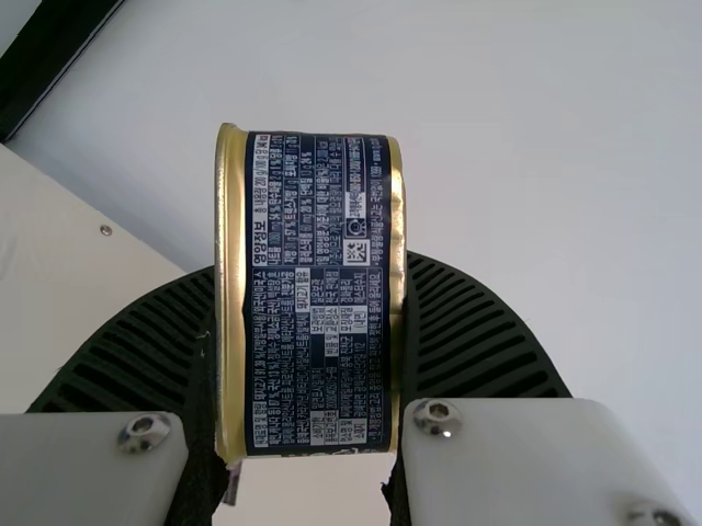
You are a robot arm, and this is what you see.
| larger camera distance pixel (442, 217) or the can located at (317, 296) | pixel (442, 217) |
